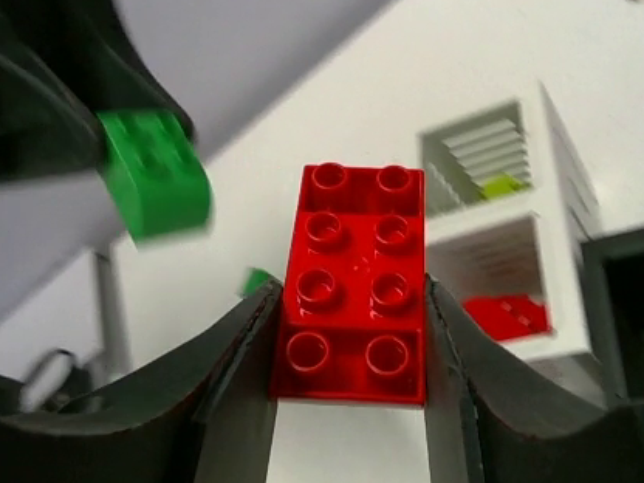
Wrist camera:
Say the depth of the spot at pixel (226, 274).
It's 68.1 centimetres away.
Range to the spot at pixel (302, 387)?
Estimated at 12.6 centimetres.
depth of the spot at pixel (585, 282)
Maybe 30.1 centimetres.
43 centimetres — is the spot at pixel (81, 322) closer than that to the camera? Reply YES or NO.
NO
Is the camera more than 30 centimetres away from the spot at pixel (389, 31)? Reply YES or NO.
YES
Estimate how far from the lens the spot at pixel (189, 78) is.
Around 77.5 centimetres.
